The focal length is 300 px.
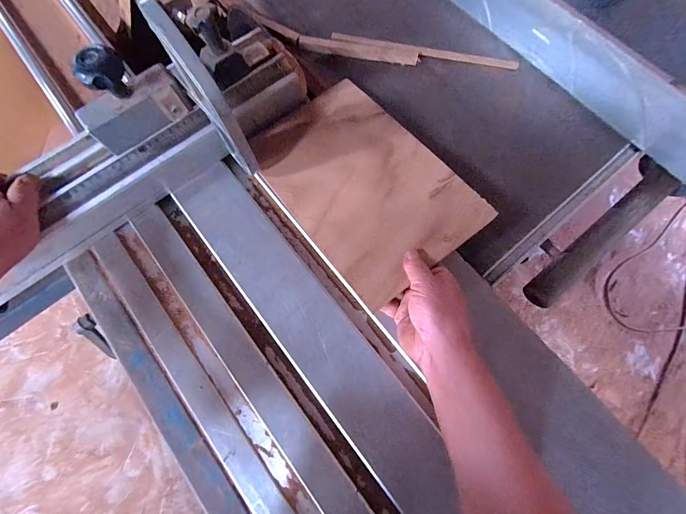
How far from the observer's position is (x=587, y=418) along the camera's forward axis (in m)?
0.340

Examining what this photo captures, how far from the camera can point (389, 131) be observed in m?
0.415

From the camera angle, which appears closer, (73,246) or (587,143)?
(73,246)

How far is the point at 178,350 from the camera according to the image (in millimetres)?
371

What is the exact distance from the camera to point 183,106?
0.370 meters

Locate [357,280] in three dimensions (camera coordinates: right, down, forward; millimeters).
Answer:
(17, 27, 352)

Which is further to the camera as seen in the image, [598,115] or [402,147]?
[598,115]

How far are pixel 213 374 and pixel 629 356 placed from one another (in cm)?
148.5

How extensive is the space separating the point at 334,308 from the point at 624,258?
1.459m

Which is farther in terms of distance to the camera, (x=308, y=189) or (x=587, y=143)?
(x=587, y=143)

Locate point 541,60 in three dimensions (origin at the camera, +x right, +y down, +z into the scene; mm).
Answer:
(300, -297, 461)

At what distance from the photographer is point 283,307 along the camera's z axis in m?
0.382

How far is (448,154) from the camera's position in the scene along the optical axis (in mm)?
441

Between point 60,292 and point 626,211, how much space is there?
84.1 cm

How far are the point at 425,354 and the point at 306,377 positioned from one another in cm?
14.4

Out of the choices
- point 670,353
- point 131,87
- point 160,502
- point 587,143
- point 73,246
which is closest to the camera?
point 131,87

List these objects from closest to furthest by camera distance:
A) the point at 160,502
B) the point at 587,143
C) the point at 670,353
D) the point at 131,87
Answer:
the point at 131,87 → the point at 587,143 → the point at 160,502 → the point at 670,353

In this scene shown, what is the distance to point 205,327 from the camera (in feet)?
1.242

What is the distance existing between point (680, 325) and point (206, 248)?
5.534 ft

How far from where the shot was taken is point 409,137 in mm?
409

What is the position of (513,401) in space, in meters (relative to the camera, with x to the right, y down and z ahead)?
(0.195, 0.166, 0.349)

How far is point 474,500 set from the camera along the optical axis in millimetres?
260

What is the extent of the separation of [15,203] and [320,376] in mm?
386
